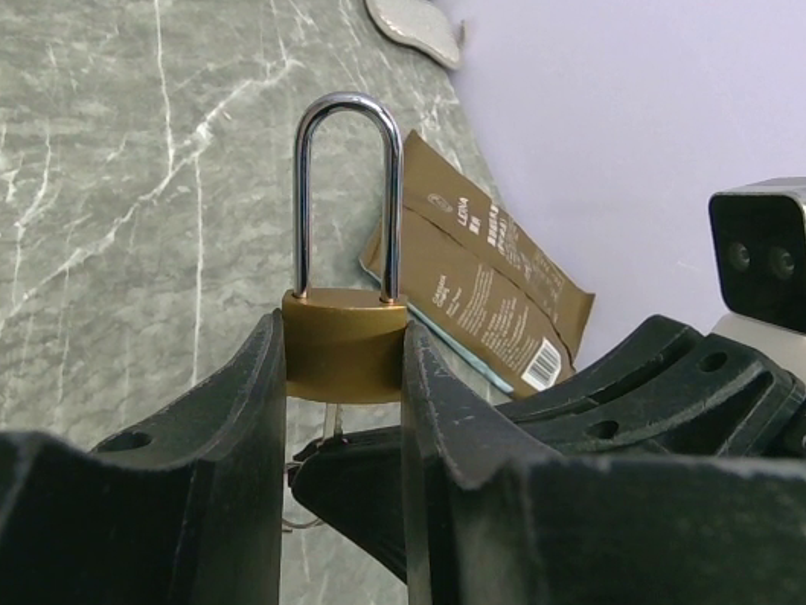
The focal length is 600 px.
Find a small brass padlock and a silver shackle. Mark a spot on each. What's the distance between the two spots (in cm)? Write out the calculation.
Small brass padlock: at (343, 334), depth ≈ 13.7 cm
Silver shackle: at (340, 101), depth ≈ 12.6 cm
Difference in the image plane ≈ 5.1 cm
Depth difference = 13.7 − 12.6 = 1.1 cm
Distance = √(difference in the image plane² + depth difference²) = √(5.1² + 1.1²) = 5.2 cm
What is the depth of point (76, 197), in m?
0.359
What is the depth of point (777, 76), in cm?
54.2
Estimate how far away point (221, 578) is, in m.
0.069
